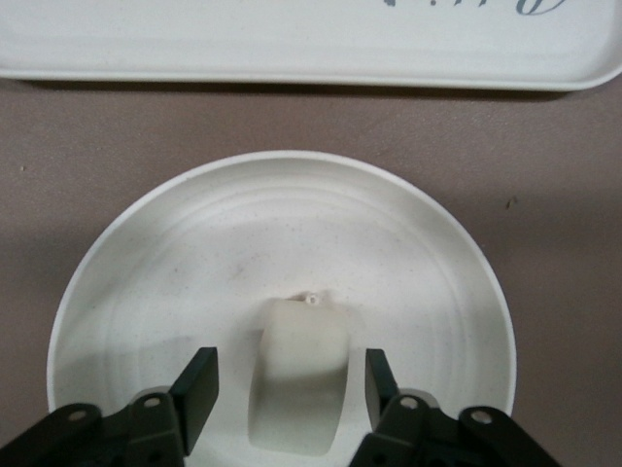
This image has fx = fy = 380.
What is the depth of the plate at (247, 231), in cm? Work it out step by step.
Physical size ≈ 18.1 cm
Edges: (58, 311), (505, 305)
Apparent size = √((505 - 58)² + (311 - 305)²) = 447 px
Distance from the camera = focal length · physical size / apparent size = 380 · 18.1 / 447 = 15.4 cm
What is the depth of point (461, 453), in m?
0.100
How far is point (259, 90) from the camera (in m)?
0.164
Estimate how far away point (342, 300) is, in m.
0.174
